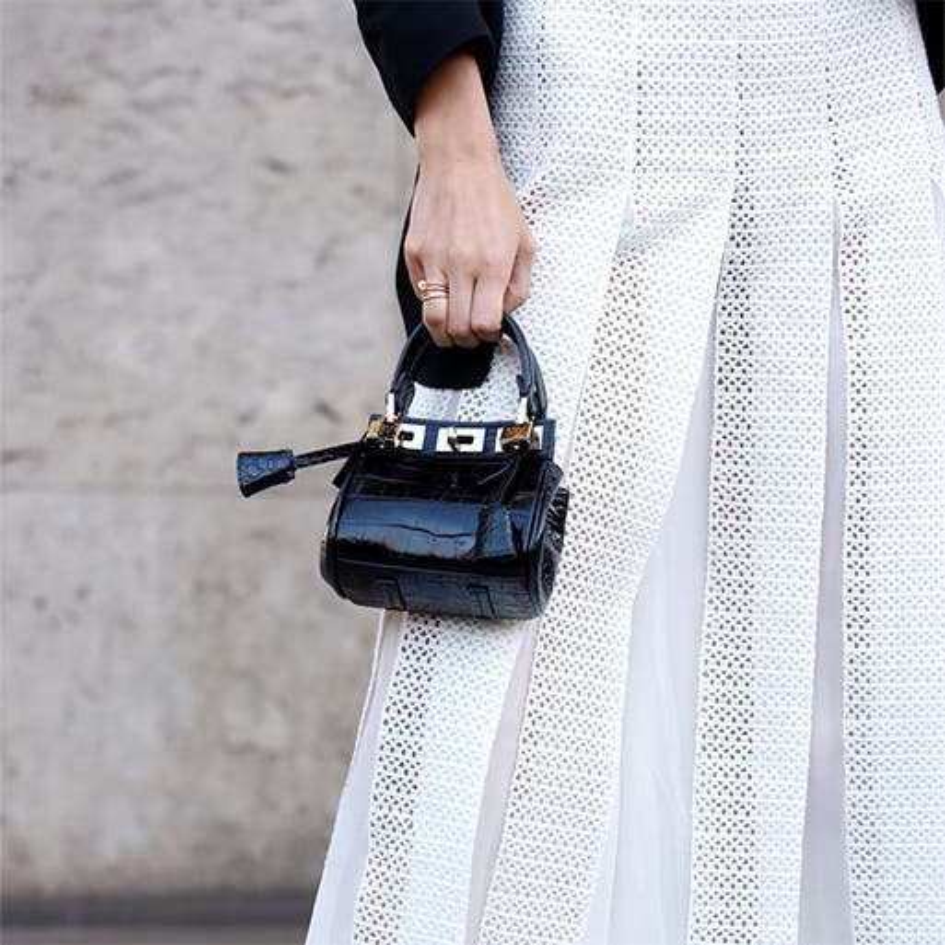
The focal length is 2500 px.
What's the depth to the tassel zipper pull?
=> 1.54 m.
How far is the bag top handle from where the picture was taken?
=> 1.57 m.
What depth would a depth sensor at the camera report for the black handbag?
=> 1.47 m.
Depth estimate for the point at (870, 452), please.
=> 1.58 m.
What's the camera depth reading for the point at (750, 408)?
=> 1.59 m.
